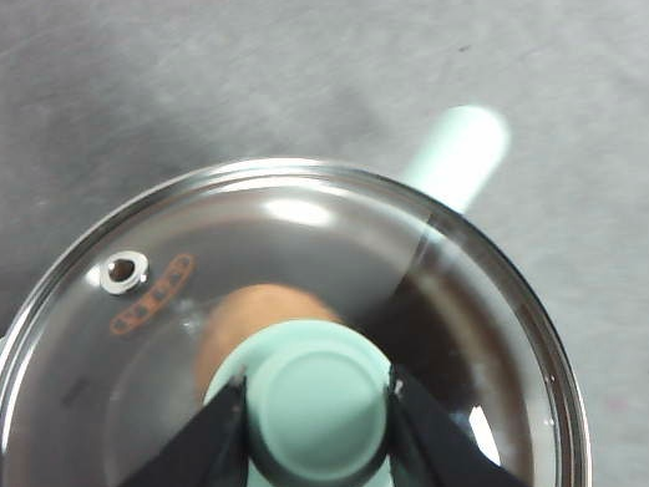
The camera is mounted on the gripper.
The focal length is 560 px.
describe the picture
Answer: A black gripper holds the mint green knob of a clear, metal-rimmed lid, with a rounded orange-brown object visible through it and a pale green handle sticking out over a grey surface.
How far is the spot at <419, 74> from me, looking through this camera (metres)? Just the number.
Answer: 0.400
Let me know whether the spot at <330, 445> is farther from the camera than 0.054 m. Yes or no?
Answer: Yes.
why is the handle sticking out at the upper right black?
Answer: It isn't black, that handle is pale mint green.
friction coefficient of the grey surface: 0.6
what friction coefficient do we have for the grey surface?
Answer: 0.6
Does the camera see the spot at <564, 268> at a greater distance than the orange-brown potato near <253, 316>? Yes or no?
Answer: Yes.
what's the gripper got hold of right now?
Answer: It's holding the round mint green knob on a clear lid.
